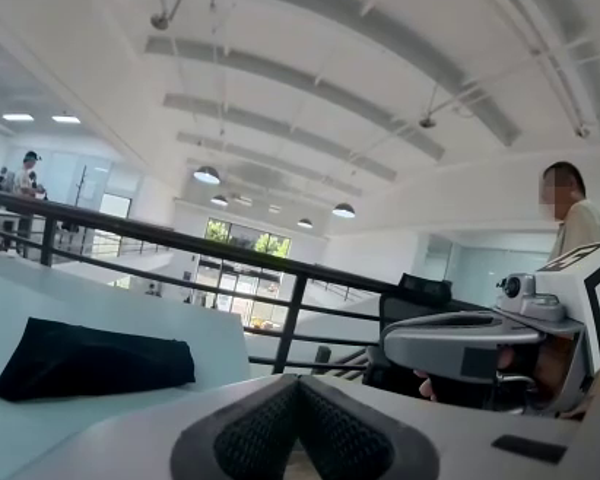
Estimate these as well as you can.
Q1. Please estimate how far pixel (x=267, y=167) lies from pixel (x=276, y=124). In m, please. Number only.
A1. 1.45

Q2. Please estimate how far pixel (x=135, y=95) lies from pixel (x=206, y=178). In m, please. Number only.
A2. 2.04

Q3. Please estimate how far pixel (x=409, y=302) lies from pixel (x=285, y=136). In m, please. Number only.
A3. 4.53

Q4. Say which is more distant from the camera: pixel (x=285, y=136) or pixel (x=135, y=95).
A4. pixel (x=285, y=136)

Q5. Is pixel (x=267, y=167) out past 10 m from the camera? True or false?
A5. False

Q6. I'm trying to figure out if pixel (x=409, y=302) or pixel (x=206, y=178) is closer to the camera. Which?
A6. pixel (x=409, y=302)

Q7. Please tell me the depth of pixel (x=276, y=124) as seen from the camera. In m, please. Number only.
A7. 4.67

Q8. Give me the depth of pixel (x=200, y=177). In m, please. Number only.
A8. 4.17

